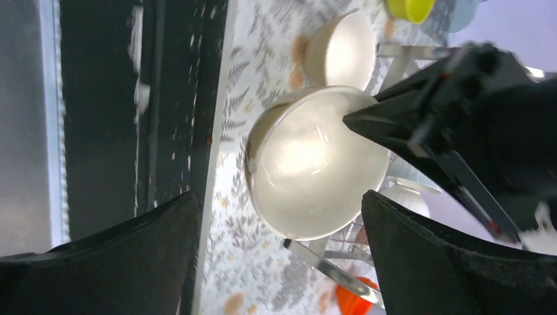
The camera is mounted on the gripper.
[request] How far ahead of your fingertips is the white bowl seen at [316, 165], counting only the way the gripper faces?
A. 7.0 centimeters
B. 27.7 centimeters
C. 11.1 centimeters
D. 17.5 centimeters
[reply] A
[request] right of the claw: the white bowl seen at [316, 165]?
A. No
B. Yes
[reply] B
